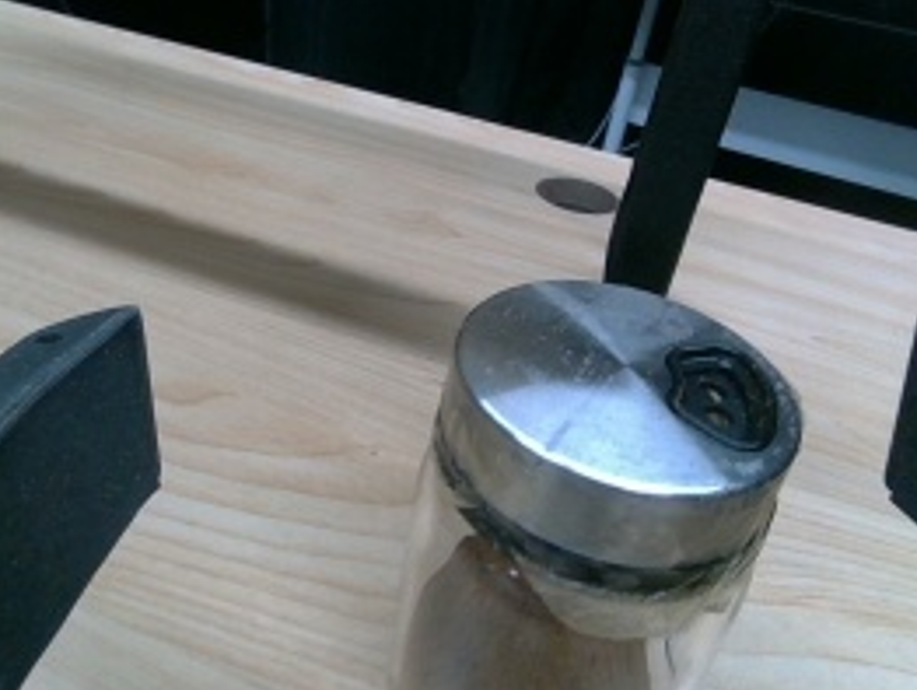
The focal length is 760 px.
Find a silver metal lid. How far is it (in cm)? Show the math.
Location: (617, 422)
Endpoints: (452, 366), (779, 489)
Size in the image = sqrt((779 - 452)**2 + (489 - 366)**2) = 349 px
True size ~ 4.9 cm
Distance = focal length * true size / size in the image = 760 * 4.9 / 349 = 10.7 cm
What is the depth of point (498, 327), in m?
0.12
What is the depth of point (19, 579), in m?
0.07
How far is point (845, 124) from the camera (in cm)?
167.5
